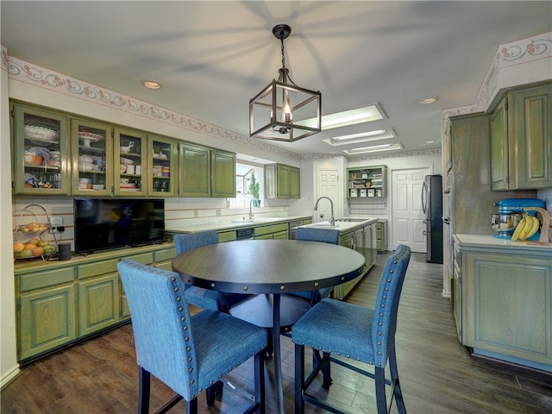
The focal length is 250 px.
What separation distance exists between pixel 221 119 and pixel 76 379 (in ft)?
10.2

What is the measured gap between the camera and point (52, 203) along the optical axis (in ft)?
7.84

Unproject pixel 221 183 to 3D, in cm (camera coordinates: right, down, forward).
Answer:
(-85, -37, 388)

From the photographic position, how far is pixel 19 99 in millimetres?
2031

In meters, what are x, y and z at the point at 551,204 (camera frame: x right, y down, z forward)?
(2.28, -0.02, 2.07)

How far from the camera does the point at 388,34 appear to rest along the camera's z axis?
180 cm

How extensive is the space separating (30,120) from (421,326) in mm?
4097

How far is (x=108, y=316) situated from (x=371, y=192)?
580 centimetres

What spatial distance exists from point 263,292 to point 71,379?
1827mm

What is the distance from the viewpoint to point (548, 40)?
72.7 inches

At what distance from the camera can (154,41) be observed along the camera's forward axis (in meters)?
1.86

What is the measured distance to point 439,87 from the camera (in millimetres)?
2621

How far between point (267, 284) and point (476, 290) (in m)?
1.88

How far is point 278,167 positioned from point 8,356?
4.51 metres

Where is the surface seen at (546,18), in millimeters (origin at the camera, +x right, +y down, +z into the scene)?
(1820, -1268, 1685)

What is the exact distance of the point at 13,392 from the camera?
1.72 metres

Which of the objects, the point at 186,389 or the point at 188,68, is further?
the point at 188,68

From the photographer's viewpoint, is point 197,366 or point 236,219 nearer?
point 197,366

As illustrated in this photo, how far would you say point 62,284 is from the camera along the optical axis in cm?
215

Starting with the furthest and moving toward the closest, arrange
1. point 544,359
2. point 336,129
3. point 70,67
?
point 336,129 → point 70,67 → point 544,359

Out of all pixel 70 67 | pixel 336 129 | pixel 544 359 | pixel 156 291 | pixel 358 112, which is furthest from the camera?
pixel 336 129

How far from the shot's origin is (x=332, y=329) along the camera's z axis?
4.26ft

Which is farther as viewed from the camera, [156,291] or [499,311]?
[499,311]
